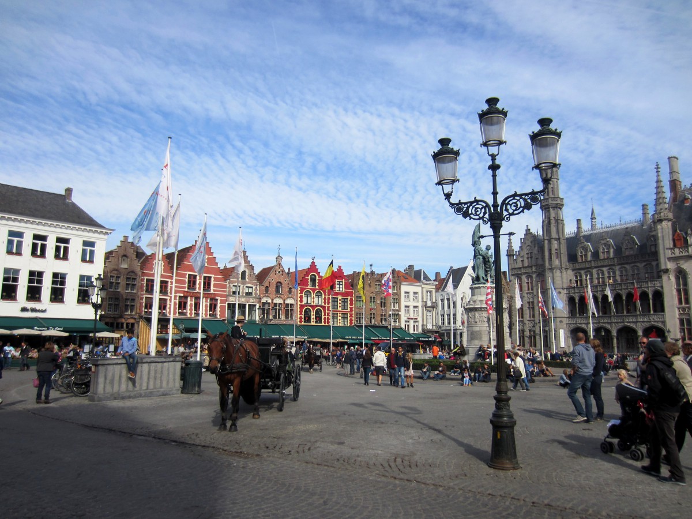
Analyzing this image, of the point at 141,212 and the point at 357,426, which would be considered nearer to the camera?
the point at 357,426

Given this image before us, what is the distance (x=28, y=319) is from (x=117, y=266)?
34.5 ft

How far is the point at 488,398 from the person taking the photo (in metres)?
17.0

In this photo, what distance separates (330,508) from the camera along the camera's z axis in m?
5.63

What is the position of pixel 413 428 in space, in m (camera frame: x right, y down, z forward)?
(1.45, 3.63, 10.56)

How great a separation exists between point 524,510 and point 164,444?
6.23m

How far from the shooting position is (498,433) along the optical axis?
24.3ft

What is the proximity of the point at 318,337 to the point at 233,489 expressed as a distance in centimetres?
5050

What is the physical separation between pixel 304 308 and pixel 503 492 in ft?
182

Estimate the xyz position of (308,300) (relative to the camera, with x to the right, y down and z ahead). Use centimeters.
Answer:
(-469, 513, 6188)

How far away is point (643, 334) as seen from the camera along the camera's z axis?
58344mm

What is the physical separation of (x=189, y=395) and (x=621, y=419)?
1270cm

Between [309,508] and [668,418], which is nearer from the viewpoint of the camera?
[309,508]

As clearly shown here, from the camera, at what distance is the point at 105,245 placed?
1756 inches

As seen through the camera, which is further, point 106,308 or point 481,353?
point 106,308

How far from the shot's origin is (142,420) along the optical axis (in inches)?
444

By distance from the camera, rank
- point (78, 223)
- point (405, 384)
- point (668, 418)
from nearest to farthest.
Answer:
point (668, 418), point (405, 384), point (78, 223)

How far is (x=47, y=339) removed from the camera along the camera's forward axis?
131 feet

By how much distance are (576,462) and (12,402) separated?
1517 centimetres

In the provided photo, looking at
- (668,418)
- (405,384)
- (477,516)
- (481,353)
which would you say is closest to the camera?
(477,516)

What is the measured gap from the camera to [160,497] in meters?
5.89

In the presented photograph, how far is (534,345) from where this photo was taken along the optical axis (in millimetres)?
69000

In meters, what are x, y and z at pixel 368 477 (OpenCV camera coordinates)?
(0.32, 3.09, 6.96)
